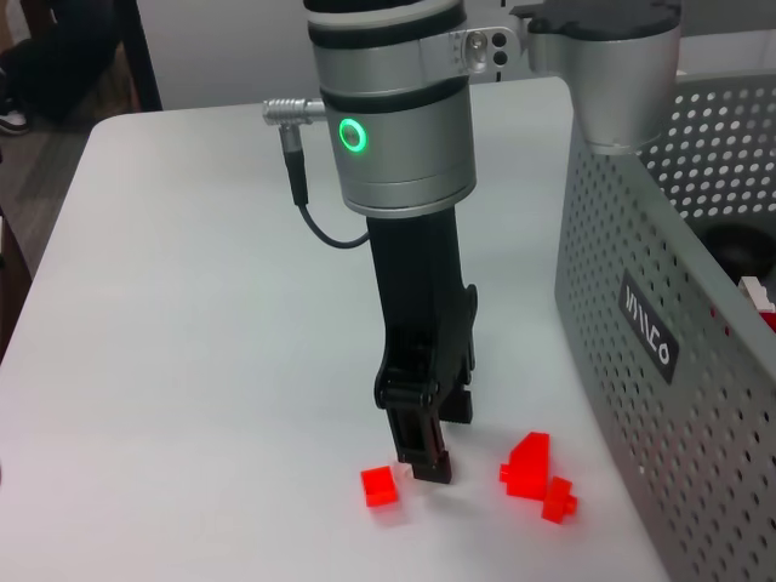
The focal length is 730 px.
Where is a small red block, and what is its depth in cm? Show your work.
Position in the image: (381, 491)
Edges: (376, 468), (383, 505)
Span in the image = √((383 − 376)² + (505 − 468)²) = 38 px
Physical span ≈ 1.8 cm
Distance from the camera = focal length × physical span ÷ span in the image = 730 × 1.8 ÷ 38 = 34.6 cm
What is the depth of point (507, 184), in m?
0.597
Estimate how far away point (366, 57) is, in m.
0.247
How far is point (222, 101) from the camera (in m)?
0.839
